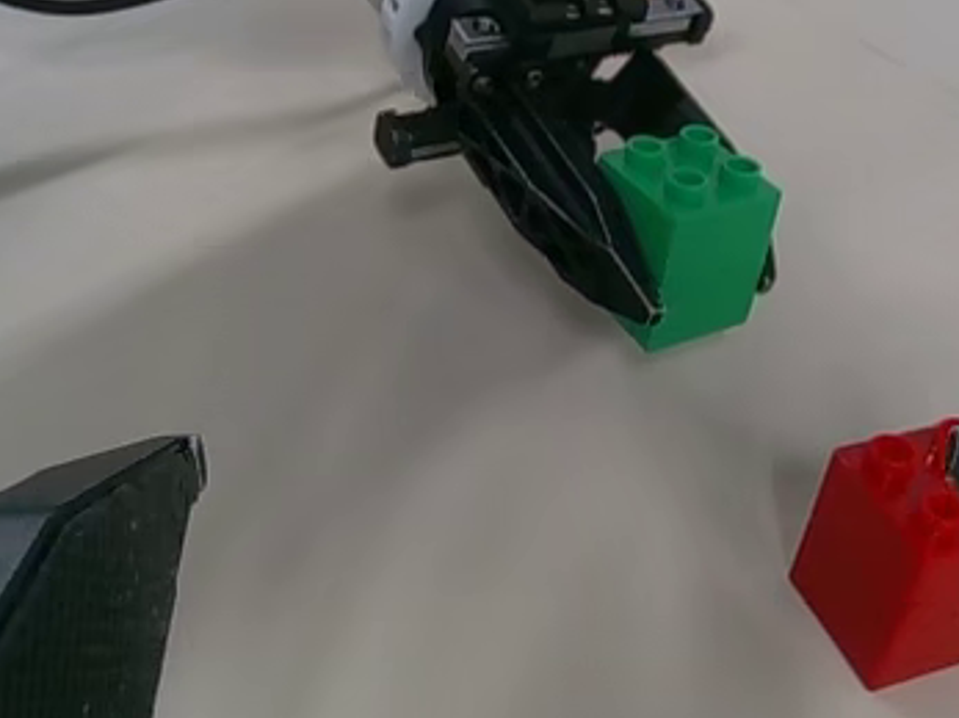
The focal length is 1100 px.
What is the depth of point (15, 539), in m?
0.07
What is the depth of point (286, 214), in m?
0.32
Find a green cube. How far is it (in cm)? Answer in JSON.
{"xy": [703, 208], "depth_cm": 25.1}
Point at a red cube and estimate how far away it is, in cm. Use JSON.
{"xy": [888, 567], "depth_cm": 19.8}
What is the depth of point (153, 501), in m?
0.09
